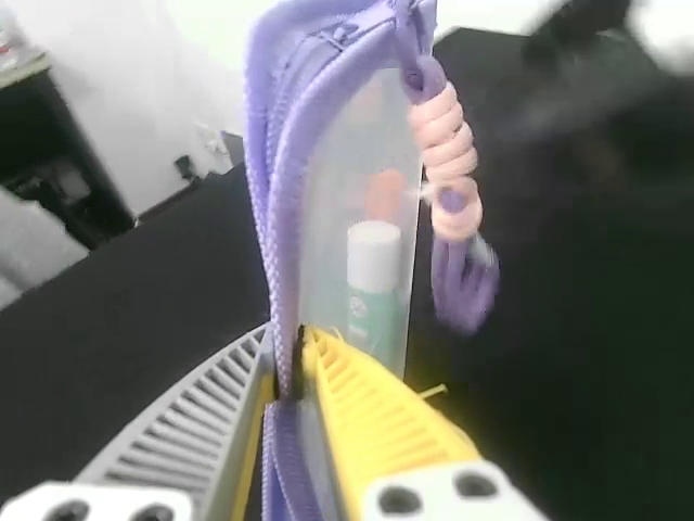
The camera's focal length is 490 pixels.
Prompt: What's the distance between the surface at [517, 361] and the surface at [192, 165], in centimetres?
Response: 162

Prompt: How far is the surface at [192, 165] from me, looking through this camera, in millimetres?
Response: 1742

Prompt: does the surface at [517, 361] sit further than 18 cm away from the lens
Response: Yes

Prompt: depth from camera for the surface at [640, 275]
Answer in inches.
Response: 13

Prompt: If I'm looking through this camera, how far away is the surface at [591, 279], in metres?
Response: 0.32

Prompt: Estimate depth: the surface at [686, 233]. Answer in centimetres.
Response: 33

